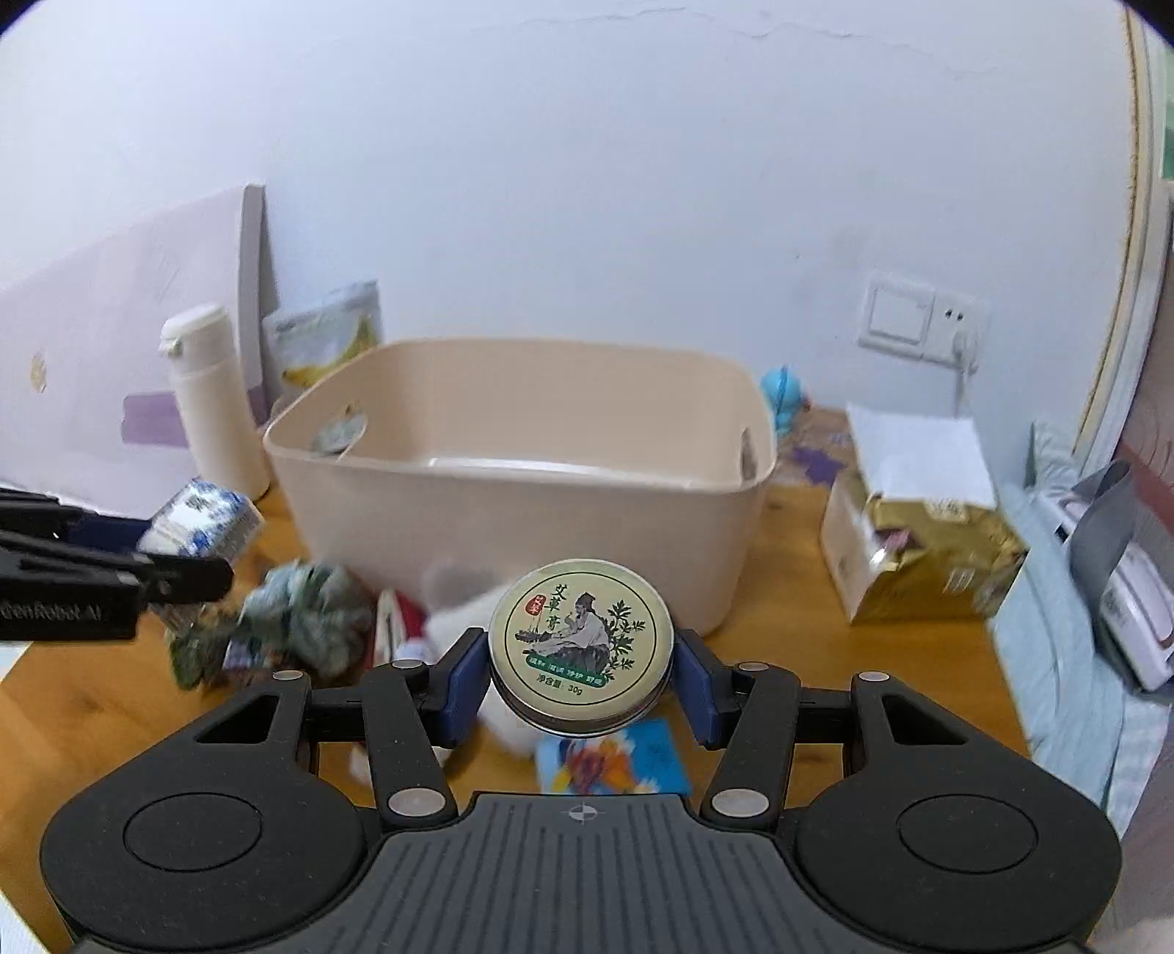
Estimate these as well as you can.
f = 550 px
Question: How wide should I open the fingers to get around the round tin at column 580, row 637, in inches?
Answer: Probably around 2 inches.

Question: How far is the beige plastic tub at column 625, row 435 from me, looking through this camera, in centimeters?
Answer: The beige plastic tub at column 625, row 435 sits about 45 centimeters away.

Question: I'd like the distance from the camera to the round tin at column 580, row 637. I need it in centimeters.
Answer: The depth is 13 centimeters.

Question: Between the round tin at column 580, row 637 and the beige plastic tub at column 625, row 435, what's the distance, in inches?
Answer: approx 13 inches

